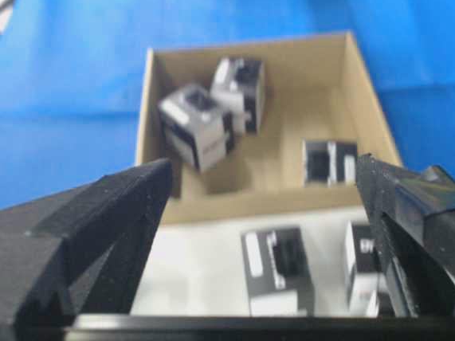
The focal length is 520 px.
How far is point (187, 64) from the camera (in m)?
0.559
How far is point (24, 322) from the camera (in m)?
0.080
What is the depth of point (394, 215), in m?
0.131
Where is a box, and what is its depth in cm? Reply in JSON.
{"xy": [321, 98], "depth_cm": 58.2}
